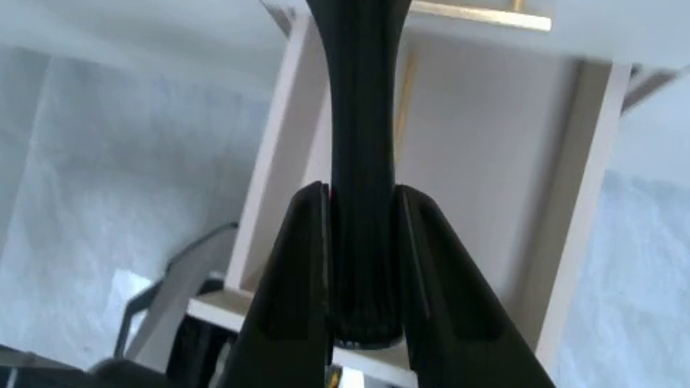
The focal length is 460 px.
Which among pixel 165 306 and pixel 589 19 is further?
pixel 165 306

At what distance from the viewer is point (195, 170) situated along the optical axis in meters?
1.15

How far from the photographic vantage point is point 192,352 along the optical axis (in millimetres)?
833

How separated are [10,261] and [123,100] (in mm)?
600

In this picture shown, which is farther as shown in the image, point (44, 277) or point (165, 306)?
point (44, 277)

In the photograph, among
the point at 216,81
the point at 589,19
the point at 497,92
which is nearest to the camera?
the point at 589,19

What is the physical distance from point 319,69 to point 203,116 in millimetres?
635

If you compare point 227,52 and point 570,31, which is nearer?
point 570,31

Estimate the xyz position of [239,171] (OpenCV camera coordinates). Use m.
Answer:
(-0.261, -0.055, 1.126)

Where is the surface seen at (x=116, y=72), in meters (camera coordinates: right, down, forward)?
(-0.603, -0.319, 1.197)

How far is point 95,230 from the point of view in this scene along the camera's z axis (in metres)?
1.22

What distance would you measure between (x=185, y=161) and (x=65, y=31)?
1.325ft

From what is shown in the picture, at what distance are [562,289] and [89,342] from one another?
1248 mm

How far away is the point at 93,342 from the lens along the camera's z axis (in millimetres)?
1233

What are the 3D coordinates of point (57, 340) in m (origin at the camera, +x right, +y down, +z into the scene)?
(-0.823, 0.419, 1.260)

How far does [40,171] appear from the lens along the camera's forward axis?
1.26 m

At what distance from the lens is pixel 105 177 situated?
47.68 inches

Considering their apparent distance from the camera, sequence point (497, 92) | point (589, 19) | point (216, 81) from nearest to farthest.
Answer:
point (589, 19)
point (497, 92)
point (216, 81)

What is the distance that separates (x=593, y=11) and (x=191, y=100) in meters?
0.96

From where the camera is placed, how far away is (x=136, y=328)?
36.27 inches

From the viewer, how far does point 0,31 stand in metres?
0.93

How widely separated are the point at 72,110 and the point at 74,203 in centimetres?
25.4

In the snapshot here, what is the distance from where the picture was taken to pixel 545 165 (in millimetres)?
609
